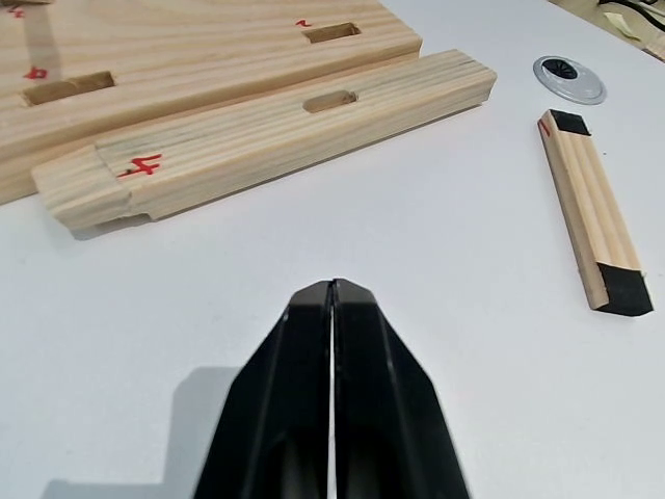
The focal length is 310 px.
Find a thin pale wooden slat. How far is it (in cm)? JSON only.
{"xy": [218, 153], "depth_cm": 13.6}
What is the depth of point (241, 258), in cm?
13.7
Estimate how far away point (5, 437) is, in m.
0.096
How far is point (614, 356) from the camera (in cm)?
13.6
